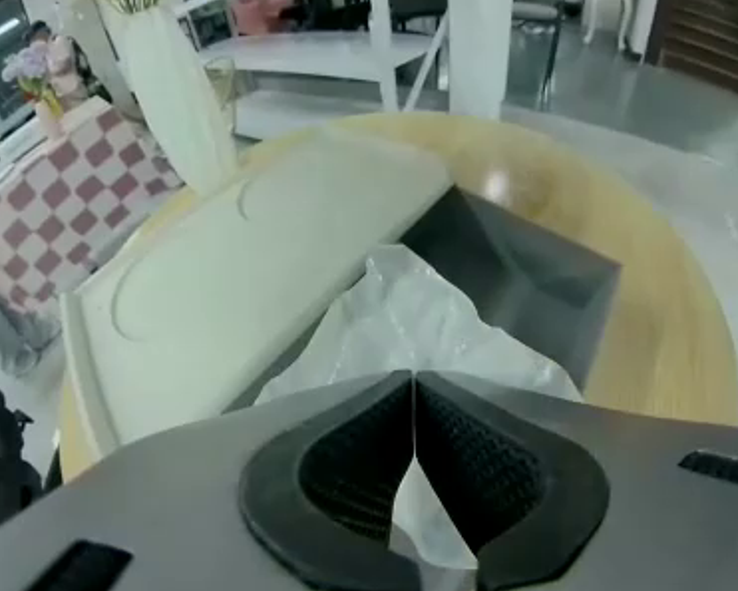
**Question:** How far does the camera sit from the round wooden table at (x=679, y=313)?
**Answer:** 0.175 metres

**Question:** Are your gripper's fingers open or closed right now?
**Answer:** Closed at the tips

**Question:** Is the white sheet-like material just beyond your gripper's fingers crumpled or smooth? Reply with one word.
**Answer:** Crumpled

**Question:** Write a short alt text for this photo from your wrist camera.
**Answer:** A robot gripper in front of crumpled white material and a partly covered grey box on a round wooden table.

